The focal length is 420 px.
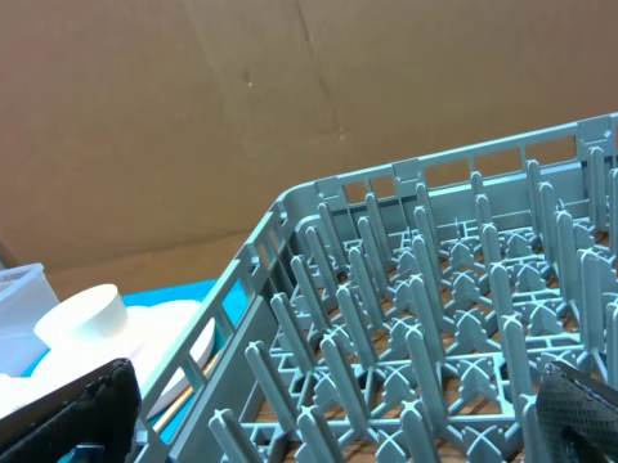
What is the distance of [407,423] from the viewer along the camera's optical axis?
22.2 cm

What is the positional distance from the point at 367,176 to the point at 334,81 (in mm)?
169

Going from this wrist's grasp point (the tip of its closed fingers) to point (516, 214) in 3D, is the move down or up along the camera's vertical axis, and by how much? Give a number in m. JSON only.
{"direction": "up", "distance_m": 0.053}

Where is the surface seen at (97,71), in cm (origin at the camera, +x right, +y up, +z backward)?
(-32.1, 24.4, -65.2)

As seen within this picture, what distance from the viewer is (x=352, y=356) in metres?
0.351

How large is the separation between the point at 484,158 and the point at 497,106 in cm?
7.0

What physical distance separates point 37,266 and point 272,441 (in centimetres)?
42.0

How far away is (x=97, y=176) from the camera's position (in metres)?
0.756

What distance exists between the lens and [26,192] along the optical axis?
0.825m

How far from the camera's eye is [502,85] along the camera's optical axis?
50.6 centimetres

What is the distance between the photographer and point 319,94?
57.5 cm

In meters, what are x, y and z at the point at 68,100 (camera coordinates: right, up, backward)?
(-0.385, 0.211, -0.693)

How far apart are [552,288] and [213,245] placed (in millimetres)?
531

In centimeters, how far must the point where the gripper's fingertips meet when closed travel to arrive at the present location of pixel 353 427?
20.6

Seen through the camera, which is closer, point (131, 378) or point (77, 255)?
point (131, 378)

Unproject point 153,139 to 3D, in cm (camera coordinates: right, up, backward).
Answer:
(-24.7, 14.8, -68.5)

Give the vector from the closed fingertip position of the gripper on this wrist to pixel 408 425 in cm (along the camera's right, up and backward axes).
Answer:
(4.8, -7.0, -12.8)

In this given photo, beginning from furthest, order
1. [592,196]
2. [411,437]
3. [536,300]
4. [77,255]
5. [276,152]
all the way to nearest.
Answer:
[77,255], [276,152], [592,196], [536,300], [411,437]

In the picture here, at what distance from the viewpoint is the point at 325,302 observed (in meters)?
0.430

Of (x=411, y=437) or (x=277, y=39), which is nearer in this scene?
(x=411, y=437)

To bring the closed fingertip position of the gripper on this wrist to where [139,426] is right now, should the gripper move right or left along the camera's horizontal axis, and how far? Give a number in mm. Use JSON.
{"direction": "left", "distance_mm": 100}

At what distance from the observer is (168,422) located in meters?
0.361

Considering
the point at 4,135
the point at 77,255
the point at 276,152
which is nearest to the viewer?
the point at 276,152

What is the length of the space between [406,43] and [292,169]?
24.0 cm

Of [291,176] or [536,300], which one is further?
[291,176]

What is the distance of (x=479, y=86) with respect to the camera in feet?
1.687

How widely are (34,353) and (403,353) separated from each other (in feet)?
1.521
